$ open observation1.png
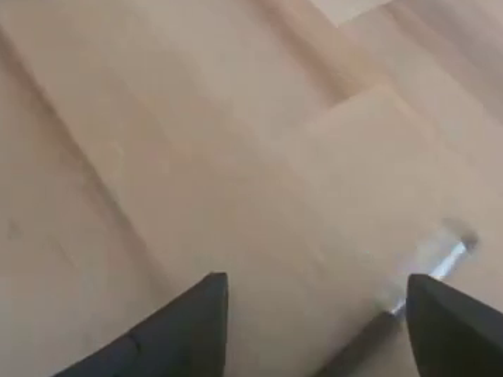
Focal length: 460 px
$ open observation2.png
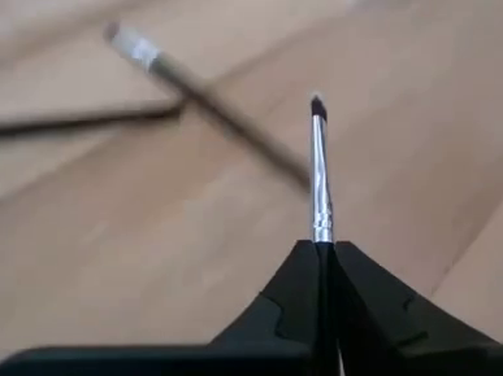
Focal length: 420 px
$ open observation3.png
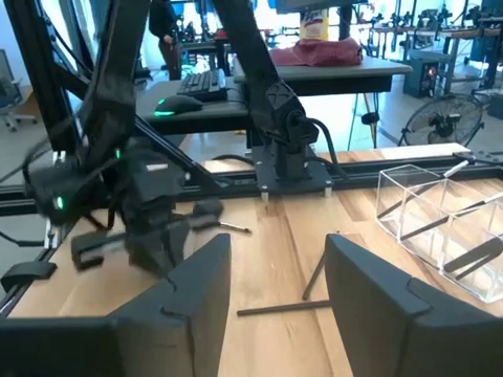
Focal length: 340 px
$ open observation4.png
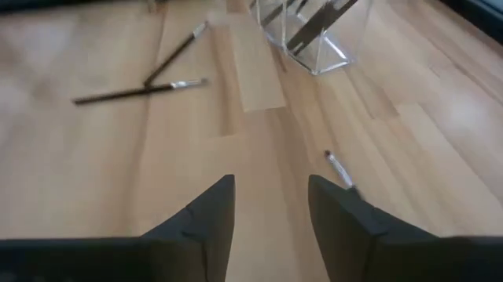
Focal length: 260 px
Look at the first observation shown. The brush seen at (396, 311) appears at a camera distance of 11.2 cm.
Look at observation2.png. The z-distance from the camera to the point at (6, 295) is 13.9 cm.
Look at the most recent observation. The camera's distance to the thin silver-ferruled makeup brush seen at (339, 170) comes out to 19.8 cm.
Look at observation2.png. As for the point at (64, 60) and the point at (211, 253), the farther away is the point at (64, 60).
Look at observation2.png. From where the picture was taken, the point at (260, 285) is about 14.7 cm away.
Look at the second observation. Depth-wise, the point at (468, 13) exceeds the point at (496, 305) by 11.9 cm.
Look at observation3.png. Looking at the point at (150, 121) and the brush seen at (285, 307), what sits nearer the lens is the brush seen at (285, 307).
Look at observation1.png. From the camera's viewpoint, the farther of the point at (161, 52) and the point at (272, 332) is the point at (161, 52).
